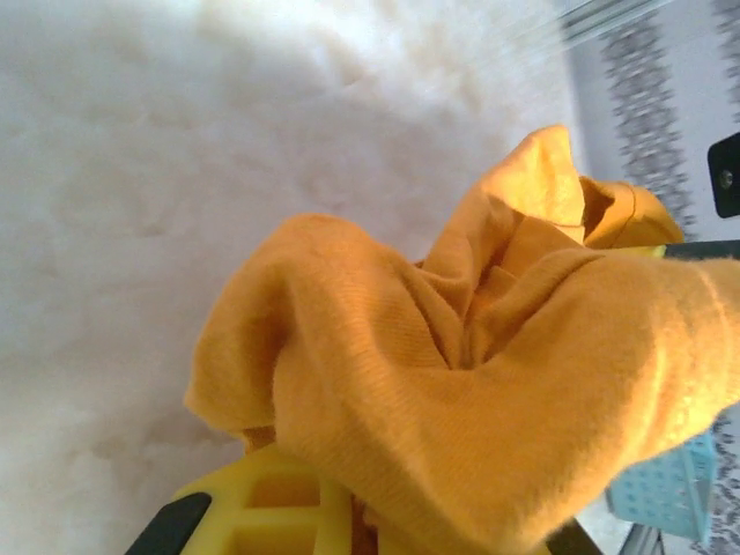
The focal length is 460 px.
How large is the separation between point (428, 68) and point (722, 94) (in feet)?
1.63

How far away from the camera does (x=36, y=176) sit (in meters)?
0.14

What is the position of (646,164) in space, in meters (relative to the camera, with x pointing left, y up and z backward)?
(-0.409, 0.167, -0.647)

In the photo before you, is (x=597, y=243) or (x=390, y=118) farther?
(x=390, y=118)

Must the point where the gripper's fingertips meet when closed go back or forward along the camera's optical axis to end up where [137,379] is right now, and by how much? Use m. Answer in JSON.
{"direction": "forward", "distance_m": 0.063}

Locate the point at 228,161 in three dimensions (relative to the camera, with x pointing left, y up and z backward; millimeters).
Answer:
(58, 52, -198)

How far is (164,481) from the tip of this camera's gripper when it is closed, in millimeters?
102

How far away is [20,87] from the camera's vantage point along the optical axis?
144 mm

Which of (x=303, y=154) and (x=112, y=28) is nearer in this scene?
(x=112, y=28)

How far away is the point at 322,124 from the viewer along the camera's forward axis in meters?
0.25

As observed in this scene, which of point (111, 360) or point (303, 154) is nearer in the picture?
point (111, 360)

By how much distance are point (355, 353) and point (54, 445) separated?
0.13 meters

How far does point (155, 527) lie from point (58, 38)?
0.17 meters

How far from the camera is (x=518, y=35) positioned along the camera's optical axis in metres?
0.51

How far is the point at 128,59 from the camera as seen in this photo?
6.72 inches

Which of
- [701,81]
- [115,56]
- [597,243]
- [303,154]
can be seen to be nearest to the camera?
[115,56]

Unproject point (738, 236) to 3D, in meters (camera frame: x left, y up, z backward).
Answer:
(-0.488, 0.058, -0.583)

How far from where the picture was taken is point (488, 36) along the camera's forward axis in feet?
1.45

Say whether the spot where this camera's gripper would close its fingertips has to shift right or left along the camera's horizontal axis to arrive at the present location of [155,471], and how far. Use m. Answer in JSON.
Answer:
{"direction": "left", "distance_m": 0.073}

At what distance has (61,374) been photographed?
0.14m

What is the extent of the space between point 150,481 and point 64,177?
10.7 centimetres

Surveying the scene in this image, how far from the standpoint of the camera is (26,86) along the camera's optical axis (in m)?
0.14

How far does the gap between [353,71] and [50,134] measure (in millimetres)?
177

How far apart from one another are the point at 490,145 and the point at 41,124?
0.35 metres

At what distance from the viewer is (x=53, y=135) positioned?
148 mm

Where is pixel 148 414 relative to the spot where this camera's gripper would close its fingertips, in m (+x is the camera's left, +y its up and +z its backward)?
(0.076, -0.012, -0.064)

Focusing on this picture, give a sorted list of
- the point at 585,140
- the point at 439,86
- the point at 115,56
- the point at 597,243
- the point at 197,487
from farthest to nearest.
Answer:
the point at 585,140 → the point at 439,86 → the point at 597,243 → the point at 115,56 → the point at 197,487
